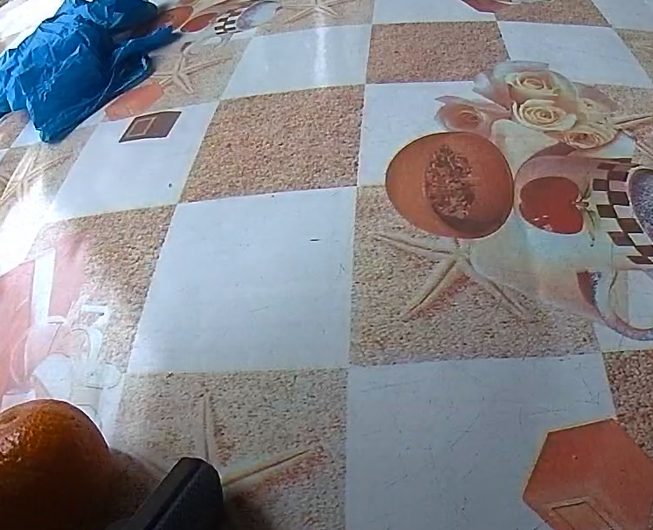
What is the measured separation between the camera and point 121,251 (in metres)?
0.175

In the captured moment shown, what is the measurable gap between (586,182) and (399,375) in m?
0.093

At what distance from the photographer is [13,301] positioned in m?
0.171

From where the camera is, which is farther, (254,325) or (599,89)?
(599,89)

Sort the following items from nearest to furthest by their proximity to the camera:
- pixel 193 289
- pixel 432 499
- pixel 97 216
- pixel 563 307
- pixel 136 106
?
pixel 432 499 < pixel 563 307 < pixel 193 289 < pixel 97 216 < pixel 136 106

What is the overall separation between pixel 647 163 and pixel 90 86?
0.839 feet

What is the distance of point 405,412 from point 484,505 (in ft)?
0.095

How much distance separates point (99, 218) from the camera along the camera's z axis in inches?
7.48

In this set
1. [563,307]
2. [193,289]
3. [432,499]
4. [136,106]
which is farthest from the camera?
[136,106]

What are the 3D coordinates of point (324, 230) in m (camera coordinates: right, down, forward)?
(-0.001, -0.011, 0.164)

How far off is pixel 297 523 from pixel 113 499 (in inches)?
1.92

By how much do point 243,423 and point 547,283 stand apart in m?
0.088

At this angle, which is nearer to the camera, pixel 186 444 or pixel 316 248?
pixel 186 444

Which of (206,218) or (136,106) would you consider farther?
(136,106)

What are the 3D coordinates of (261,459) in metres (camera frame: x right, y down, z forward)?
(-0.016, 0.045, 0.120)

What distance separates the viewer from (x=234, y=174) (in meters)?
0.191

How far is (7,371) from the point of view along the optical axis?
5.96 inches

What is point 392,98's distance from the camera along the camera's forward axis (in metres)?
0.208

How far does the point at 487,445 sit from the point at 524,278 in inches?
1.99

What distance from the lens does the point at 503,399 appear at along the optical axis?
11.8cm

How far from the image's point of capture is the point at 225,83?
0.239 m

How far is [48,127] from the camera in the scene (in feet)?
0.772

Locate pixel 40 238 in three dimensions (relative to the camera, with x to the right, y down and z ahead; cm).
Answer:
(-11.3, -1.2, 19.1)
